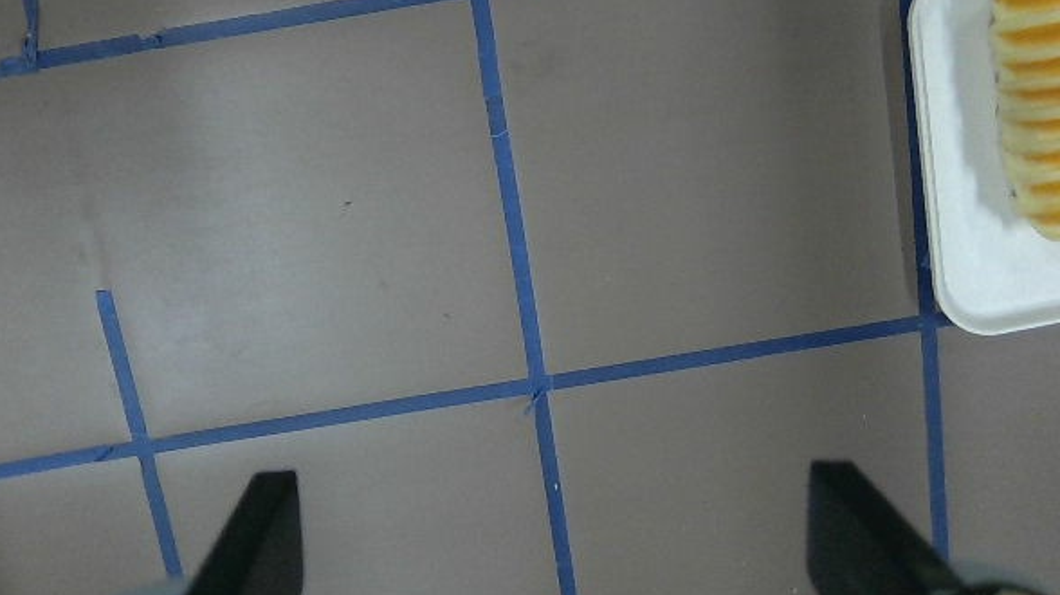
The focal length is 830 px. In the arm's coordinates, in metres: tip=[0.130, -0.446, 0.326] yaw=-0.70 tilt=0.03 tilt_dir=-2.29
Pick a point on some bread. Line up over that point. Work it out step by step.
Bread: at (1026, 4)
Spot straight below the gripper: (509, 214)
Error right in the picture ≈ 0.275 m
Error up in the picture ≈ 0.113 m
Picture right, in the arm's axes = (cos(yaw), sin(yaw)) = (cos(-0.70), sin(-0.70)) = (0.765, -0.644)
Picture up, in the arm's axes = (-sin(yaw), cos(yaw)) = (0.644, 0.765)
Move = error right · picture right + error up · picture up = 0.275 · (0.765, -0.644) + 0.113 · (0.644, 0.765) = (0.283, -0.091) m
Target = tip + move = (0.130, -0.446) + (0.283, -0.091) = (0.413, -0.537) m
Length of the move = √(0.283² + (-0.091)²) = 0.297 m
Lined up before moving (within 0.02 m)? 0.297 ≥ 0.02, so no
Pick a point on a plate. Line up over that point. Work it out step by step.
Plate: at (994, 265)
Spot straight below the gripper: (509, 214)
Error right in the picture ≈ 0.289 m
Error up in the picture ≈ -0.037 m
Picture right, in the arm's axes = (cos(yaw), sin(yaw)) = (cos(-0.70), sin(-0.70)) = (0.765, -0.644)
Picture up, in the arm's axes = (-sin(yaw), cos(yaw)) = (0.644, 0.765)
Move = error right · picture right + error up · picture up = 0.289 · (0.765, -0.644) + (-0.037) · (0.644, 0.765) = (0.197, -0.214) m
Target = tip + move = (0.130, -0.446) + (0.197, -0.214) = (0.327, -0.660) m
Length of the move = √(0.197² + (-0.214)²) = 0.291 m
Lined up before moving (within 0.02 m)? 0.291 ≥ 0.02, so no
